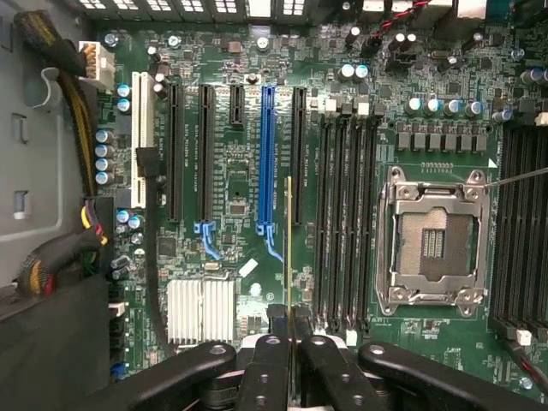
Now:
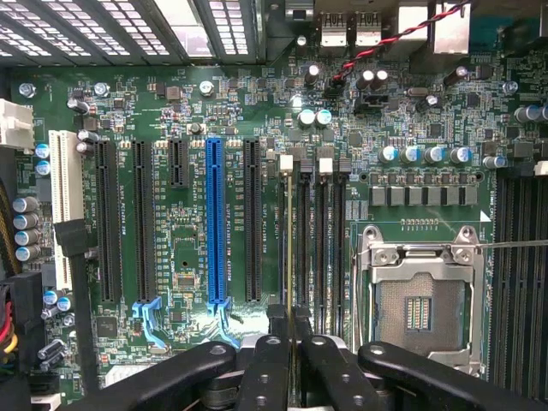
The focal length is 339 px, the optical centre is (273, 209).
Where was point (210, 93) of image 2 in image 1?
[265, 49]
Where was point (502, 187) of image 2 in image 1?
[507, 137]
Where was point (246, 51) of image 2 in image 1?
[300, 12]
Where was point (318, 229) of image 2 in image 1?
[352, 168]
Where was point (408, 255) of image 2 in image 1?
[426, 192]
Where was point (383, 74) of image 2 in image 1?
[412, 37]
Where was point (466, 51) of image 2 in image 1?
[483, 18]
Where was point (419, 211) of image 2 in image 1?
[437, 156]
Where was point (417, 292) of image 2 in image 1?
[433, 224]
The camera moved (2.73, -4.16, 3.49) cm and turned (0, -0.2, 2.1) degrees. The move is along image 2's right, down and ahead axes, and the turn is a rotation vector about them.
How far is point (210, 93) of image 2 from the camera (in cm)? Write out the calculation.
In image 1: (265, 49)
Lens distortion: small
With the camera's turn undone = (265, 49) rotated by (0, 0.2, -2.1) degrees = (260, 49)
Disparity in x = 260 - 210 = 50 px
Pixels from centre = 260 - 273 = -13 px
Depth = (focal length · move right - pixels from centre · move ahead) / disparity = (339 · 2.73 - (-13) · 3.49) / 50 = (925.47 - (-45.37)) / 50 = 970.84 / 50 = 19.4 cm
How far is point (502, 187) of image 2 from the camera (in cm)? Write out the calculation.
In image 1: (507, 137)
Lens distortion: small
With the camera's turn undone = (507, 137) rotated by (0, 0.2, -2.1) degrees = (506, 128)
Disparity in y = 128 - 187 = -59 px
Pixels from centre = 128 - 209 = -81 px
Depth = (focal length · move down - pixels from centre · move ahead) / disparity = (339 · (-4.16) - (-81) · 3.49) / (-59) = (-1410.24 - (-282.69)) / (-59) = -1127.55 / (-59) = 19.1 cm
